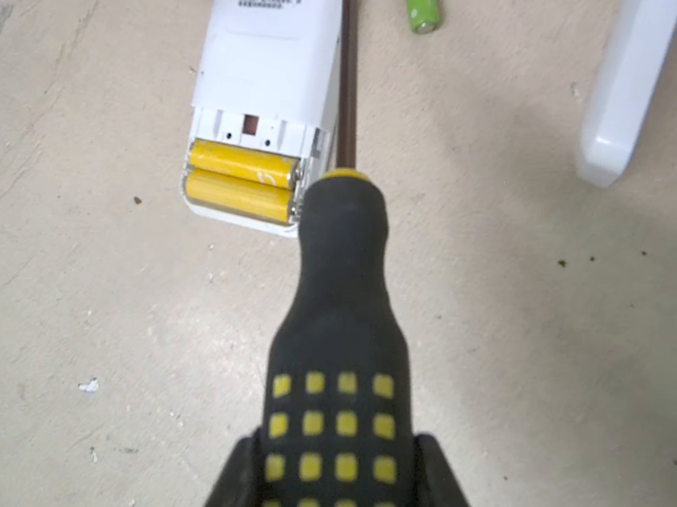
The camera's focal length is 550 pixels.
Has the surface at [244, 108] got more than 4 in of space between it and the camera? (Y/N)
Y
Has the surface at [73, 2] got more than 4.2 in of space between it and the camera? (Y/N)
Y
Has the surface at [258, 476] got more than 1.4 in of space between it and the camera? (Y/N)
Y
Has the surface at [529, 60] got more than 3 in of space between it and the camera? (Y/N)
Y
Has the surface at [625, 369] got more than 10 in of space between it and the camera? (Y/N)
N
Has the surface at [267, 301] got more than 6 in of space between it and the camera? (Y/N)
Y
